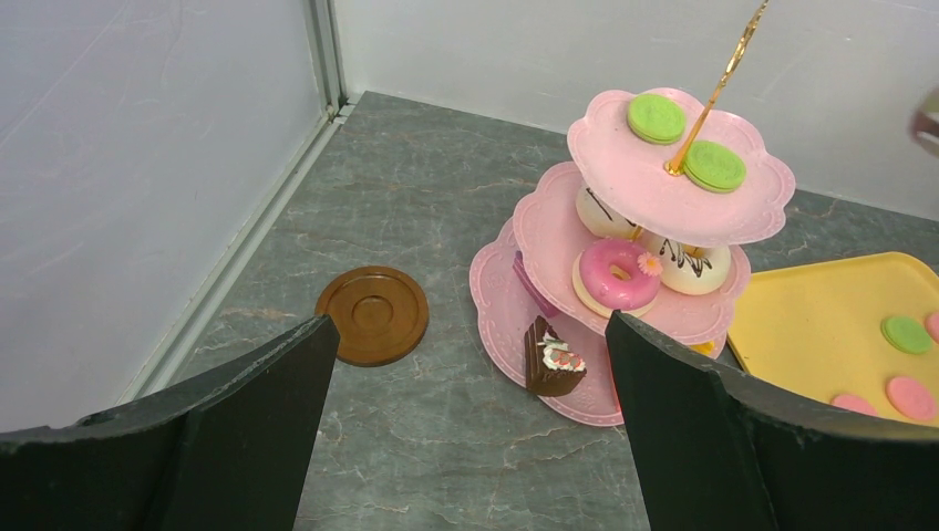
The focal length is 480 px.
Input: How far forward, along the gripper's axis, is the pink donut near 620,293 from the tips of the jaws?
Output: 13.2 cm more.
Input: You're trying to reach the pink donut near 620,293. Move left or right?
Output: Pretty sure it's right.
